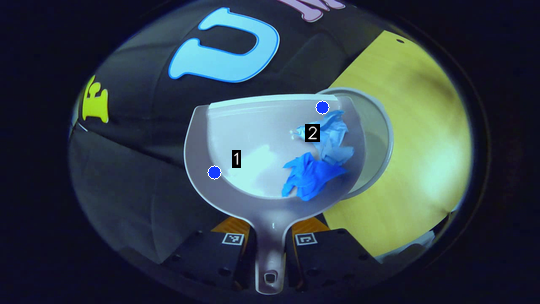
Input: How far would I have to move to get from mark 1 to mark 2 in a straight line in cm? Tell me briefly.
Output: Close to 15.2 cm.
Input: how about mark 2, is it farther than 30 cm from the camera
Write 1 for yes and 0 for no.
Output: 0
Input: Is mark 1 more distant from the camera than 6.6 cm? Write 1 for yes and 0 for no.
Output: 1
